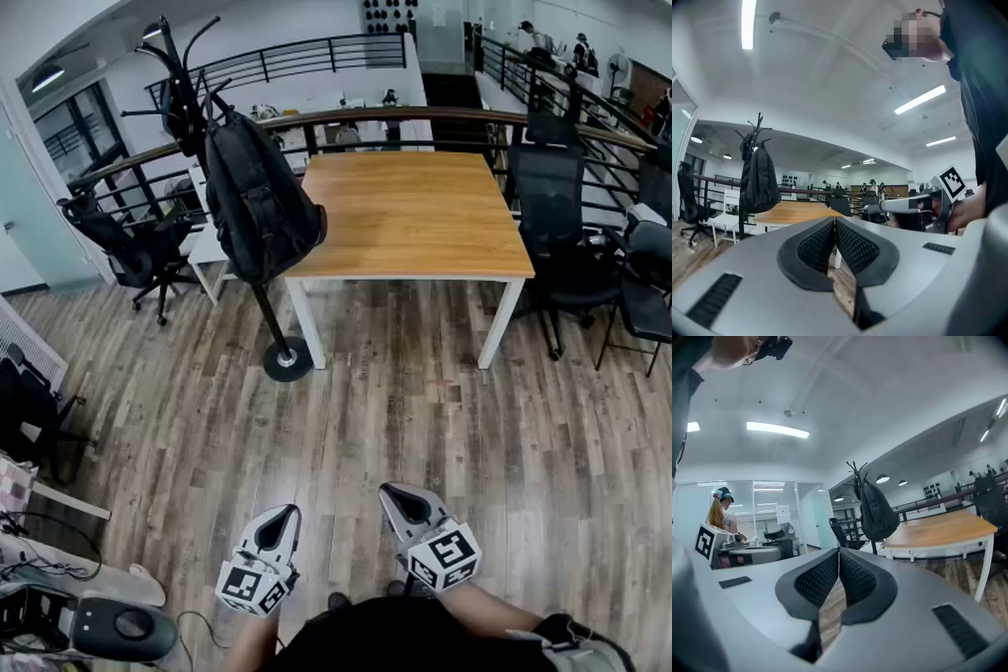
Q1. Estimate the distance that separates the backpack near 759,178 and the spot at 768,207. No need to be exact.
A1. 0.2 m

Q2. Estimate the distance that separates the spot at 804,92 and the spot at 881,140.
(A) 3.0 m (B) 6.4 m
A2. A

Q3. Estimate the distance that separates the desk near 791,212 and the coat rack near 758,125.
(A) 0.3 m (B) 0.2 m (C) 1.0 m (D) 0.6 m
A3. C

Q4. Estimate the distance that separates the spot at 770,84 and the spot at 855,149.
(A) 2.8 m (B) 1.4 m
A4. A

